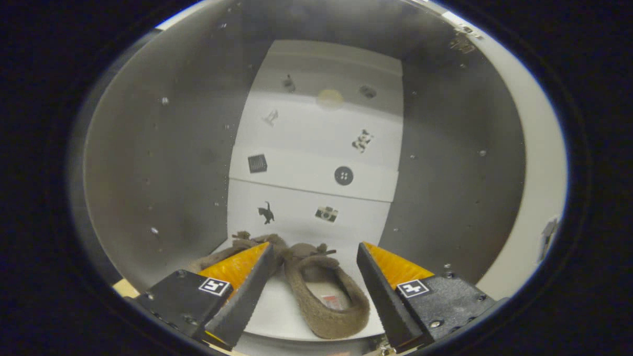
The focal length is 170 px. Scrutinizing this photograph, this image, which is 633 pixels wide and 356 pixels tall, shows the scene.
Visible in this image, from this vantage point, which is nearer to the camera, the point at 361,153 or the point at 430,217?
the point at 430,217

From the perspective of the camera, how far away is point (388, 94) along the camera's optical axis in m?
0.323

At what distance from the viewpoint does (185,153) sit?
17.3 centimetres

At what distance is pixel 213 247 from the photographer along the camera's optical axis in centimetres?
26.5

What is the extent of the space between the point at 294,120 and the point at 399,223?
30.9 cm

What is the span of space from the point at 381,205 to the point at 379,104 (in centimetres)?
25.3

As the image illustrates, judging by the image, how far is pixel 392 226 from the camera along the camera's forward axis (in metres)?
0.304

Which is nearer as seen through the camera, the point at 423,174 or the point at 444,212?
the point at 444,212

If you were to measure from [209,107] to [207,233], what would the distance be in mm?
249

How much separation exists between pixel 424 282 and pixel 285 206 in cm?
29.0

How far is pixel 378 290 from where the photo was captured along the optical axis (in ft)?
0.267

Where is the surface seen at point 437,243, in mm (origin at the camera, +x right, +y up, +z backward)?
(164, -100, -167)

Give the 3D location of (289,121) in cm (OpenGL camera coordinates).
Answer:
(-5.4, 12.9, -31.8)

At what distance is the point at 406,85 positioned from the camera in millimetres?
303

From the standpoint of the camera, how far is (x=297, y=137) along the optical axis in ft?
1.051

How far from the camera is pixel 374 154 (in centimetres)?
32.7
